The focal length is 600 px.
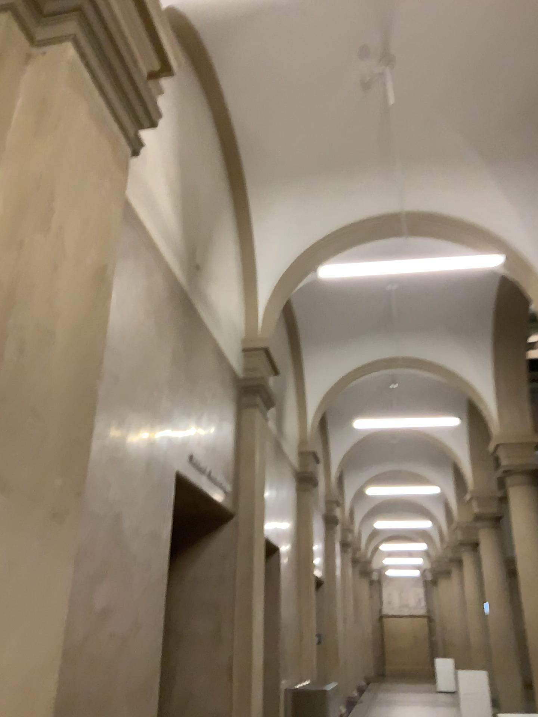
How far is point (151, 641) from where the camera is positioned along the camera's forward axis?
12.7 feet

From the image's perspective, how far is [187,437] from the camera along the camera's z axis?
4652mm

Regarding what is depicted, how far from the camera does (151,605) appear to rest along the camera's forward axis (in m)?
3.91

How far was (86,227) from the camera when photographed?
2562mm

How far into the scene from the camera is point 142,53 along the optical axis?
3238mm

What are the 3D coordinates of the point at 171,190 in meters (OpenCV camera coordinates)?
(-0.77, -1.29, 4.67)

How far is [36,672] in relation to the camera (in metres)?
1.98

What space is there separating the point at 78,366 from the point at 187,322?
2.57 meters

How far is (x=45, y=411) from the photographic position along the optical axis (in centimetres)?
214

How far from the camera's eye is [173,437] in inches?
173

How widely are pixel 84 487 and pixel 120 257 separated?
157cm

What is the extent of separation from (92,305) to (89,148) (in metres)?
0.71

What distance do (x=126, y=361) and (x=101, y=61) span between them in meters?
1.68

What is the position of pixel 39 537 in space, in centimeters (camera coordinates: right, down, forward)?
(-79, 62, 205)

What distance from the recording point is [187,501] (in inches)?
186

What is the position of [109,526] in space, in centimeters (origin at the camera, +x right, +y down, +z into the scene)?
(-89, 94, 334)
